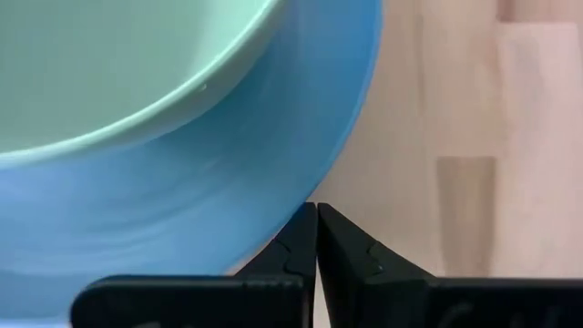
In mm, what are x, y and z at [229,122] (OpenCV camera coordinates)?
(-30, -20, 135)

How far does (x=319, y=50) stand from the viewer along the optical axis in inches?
5.38

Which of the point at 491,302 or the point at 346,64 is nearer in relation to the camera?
the point at 491,302

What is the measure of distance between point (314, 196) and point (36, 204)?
122mm

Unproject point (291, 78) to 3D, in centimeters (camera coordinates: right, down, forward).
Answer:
(-0.1, -4.1, 13.6)

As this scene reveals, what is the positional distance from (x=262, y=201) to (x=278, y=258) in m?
0.071

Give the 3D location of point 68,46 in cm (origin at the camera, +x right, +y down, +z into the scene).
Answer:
(-10.0, -5.3, 12.9)

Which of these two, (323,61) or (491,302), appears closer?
(491,302)

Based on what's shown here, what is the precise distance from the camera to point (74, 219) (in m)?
0.130

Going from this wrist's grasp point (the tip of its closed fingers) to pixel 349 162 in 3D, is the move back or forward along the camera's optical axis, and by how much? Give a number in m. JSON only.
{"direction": "forward", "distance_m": 0.026}

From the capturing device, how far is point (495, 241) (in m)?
0.136

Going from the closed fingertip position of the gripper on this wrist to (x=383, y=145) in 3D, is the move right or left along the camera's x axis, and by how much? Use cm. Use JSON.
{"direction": "right", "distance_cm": 3.2}

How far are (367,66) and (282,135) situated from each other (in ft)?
0.170

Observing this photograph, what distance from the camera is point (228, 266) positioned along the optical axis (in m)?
0.129

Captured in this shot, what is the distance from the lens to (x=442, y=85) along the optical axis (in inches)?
5.54

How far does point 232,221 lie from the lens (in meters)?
0.133

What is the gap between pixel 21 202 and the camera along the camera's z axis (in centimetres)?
12.6

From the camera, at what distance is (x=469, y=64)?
142 mm

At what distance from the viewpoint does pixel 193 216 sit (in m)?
0.134

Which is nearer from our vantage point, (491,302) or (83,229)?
(491,302)

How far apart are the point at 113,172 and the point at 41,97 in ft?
0.142

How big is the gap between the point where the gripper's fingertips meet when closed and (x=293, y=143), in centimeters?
4.2

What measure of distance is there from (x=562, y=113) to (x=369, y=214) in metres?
0.107

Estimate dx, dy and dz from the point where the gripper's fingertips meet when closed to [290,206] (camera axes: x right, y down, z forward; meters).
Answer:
(-0.012, -0.001, 0.024)
